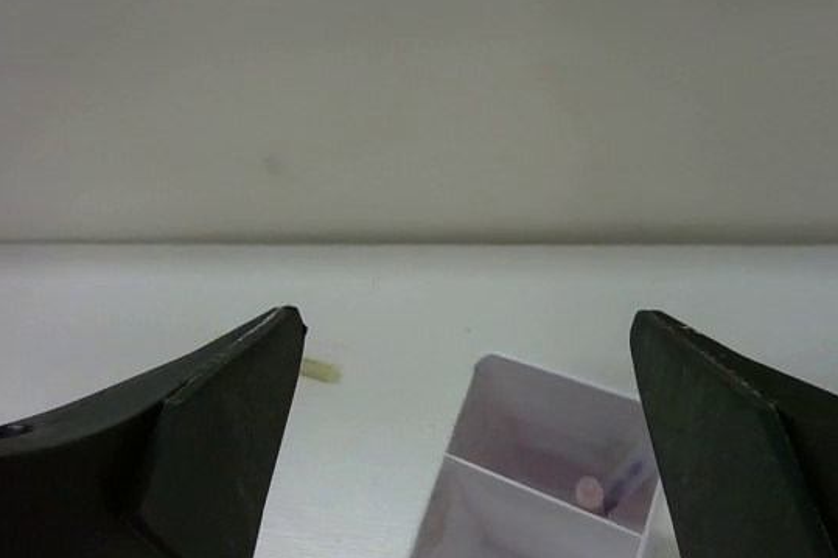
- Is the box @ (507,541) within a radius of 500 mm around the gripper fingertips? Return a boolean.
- true
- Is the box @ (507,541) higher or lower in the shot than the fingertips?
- lower
